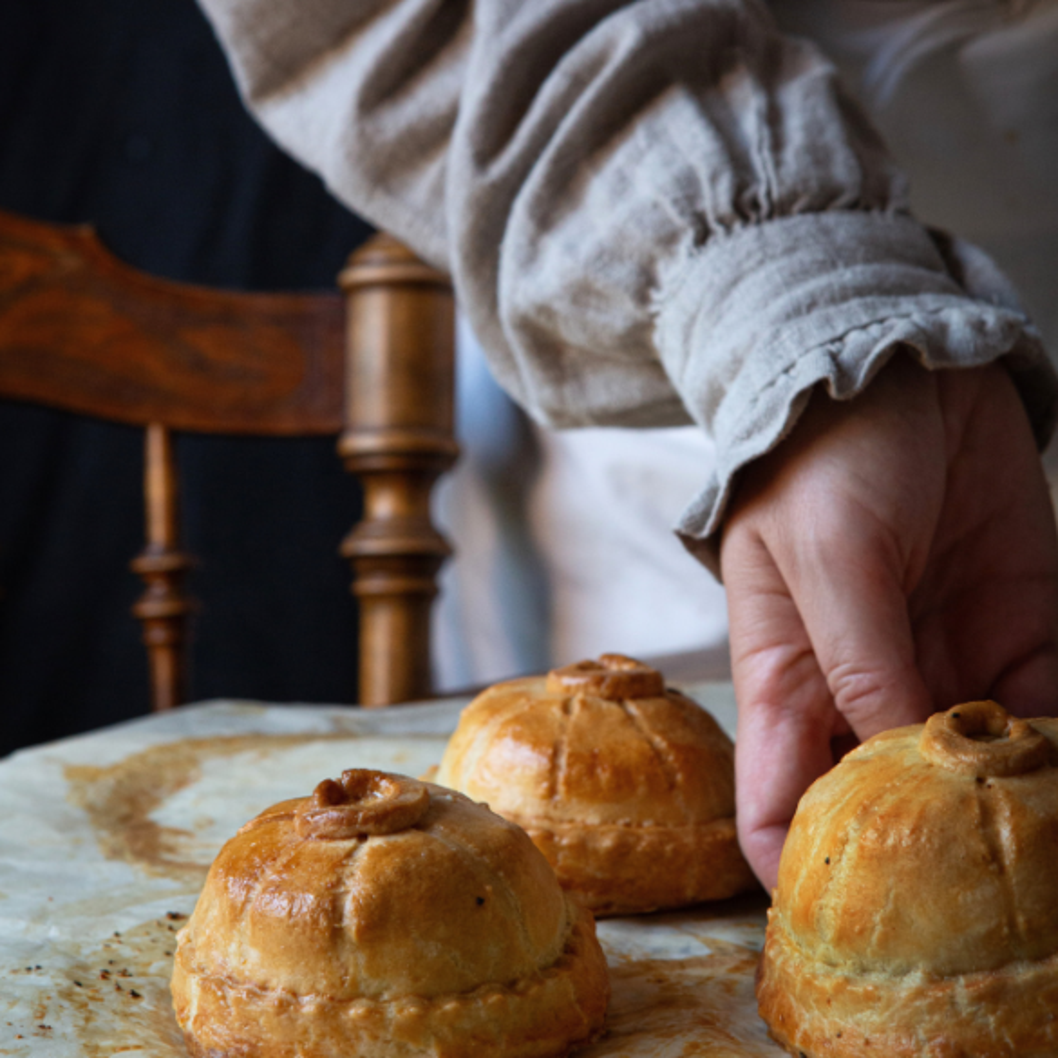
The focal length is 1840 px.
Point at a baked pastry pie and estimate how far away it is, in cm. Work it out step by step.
Pixel: (606, 782)
Edge pixels: (476, 699), (755, 883)
Apparent span = sqrt((755 - 476)**2 + (883 - 699)**2) = 334 px
Real span ~ 10.1 cm
Distance from the camera = focal length * real span / apparent span = 1840 * 10.1 / 334 = 55.6 cm
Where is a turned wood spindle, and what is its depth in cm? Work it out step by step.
Pixel: (396, 460)
Edge pixels: (393, 702), (396, 243)
Apparent span = sqrt((396 - 393)**2 + (702 - 243)**2) = 459 px
Real span ~ 22.9 cm
Distance from the camera = focal length * real span / apparent span = 1840 * 22.9 / 459 = 91.8 cm
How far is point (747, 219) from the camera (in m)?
0.56
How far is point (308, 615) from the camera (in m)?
1.25
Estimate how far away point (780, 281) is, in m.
0.53
